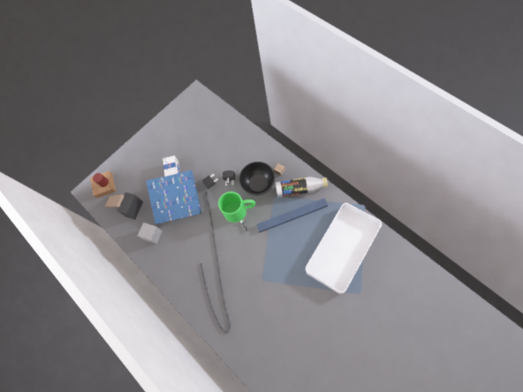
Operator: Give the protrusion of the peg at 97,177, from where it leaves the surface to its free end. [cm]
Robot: 4
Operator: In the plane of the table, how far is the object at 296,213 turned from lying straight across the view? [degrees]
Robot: 20
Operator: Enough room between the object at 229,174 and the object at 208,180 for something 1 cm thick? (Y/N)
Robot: Y
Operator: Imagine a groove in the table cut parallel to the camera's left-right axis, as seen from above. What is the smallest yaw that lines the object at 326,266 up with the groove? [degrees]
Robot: 57
